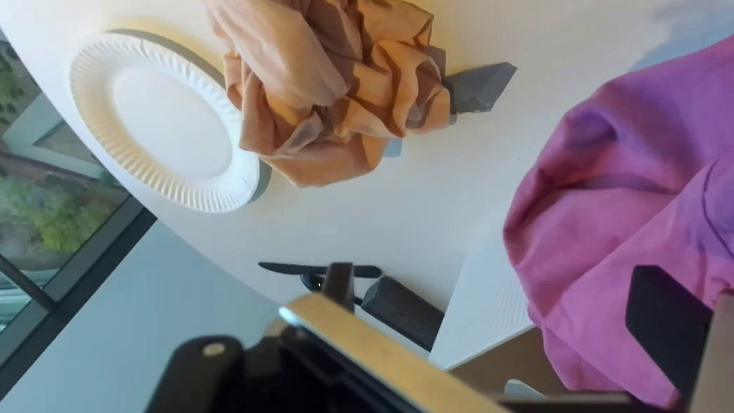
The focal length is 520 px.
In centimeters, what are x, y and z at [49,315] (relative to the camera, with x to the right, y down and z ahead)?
(-95.4, 32.8, 161.1)

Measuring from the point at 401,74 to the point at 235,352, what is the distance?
319 mm

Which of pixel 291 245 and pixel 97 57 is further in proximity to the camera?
pixel 291 245

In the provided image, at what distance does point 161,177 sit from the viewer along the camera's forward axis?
64.4 cm

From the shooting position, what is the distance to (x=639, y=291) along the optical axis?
0.498 feet

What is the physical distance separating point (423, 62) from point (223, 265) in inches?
19.38

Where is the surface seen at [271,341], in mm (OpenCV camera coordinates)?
(-21, 30, 117)

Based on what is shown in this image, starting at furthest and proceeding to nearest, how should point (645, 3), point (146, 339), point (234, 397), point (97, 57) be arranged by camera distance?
point (146, 339), point (97, 57), point (645, 3), point (234, 397)

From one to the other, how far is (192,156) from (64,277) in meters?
1.42

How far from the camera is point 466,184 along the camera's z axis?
48.2 centimetres

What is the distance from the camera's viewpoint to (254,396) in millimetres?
109

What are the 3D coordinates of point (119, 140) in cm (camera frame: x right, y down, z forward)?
(-28.9, -7.7, 62.1)

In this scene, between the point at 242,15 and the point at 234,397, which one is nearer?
the point at 234,397

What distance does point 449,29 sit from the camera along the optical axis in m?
0.38

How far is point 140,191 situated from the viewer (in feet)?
2.29

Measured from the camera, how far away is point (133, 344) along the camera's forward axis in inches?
56.07

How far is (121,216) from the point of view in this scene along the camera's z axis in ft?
6.39

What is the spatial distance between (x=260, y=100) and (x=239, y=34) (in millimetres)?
46

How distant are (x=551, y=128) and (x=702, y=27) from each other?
0.399 feet

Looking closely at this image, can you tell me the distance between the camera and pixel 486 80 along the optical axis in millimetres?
396

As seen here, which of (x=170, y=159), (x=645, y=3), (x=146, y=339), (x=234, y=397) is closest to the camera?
(x=234, y=397)

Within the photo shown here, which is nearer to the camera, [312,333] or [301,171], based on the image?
[312,333]

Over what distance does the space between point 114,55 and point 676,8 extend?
481 millimetres
